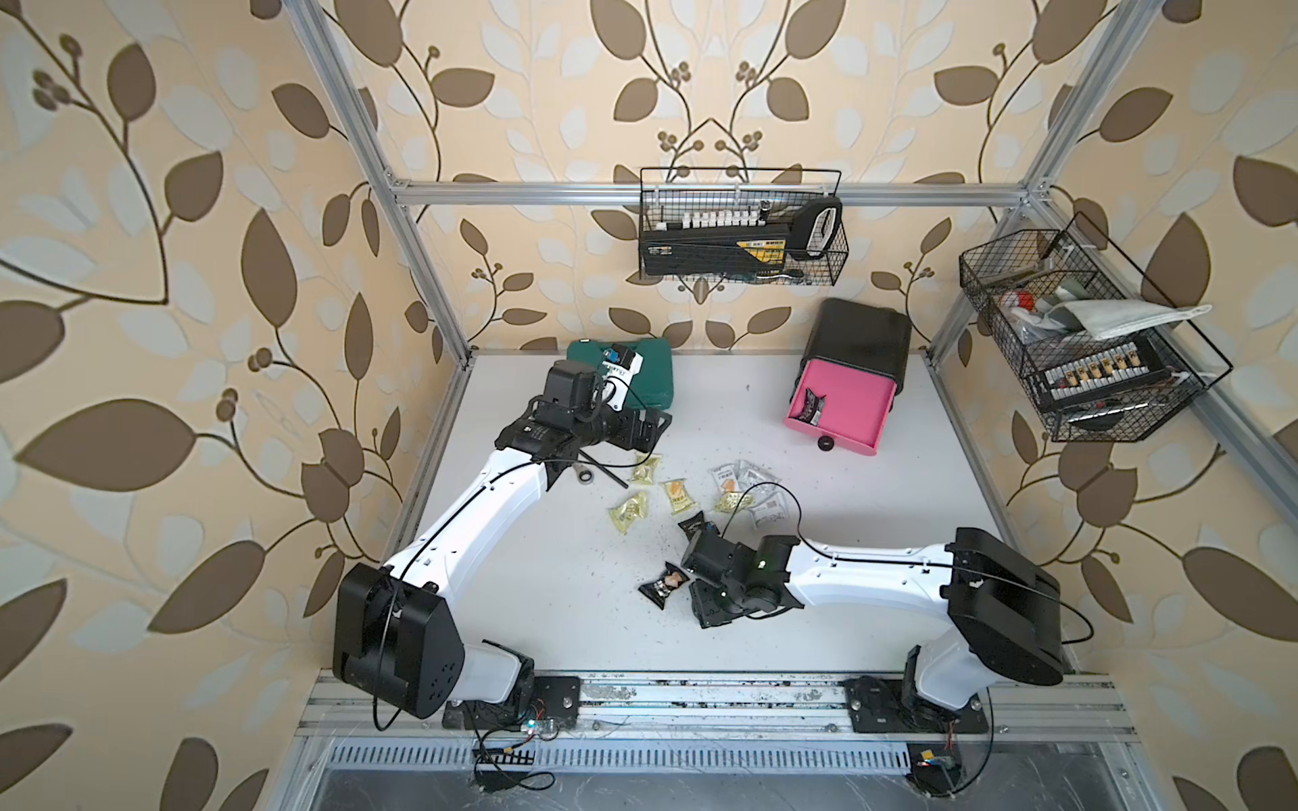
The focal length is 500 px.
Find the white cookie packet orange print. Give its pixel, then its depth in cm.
(726, 476), 99.3 cm
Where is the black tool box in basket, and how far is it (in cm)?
(700, 243), 83.4 cm
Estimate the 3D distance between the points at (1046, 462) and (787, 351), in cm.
56.7
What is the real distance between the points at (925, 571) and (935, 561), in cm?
1.3
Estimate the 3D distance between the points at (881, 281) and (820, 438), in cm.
42.2
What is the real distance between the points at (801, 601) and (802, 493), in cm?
42.9
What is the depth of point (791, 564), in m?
0.586
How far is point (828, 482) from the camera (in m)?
1.002
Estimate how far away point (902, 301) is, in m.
1.148
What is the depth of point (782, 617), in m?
0.706
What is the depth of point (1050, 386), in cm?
72.5
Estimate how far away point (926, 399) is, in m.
1.151
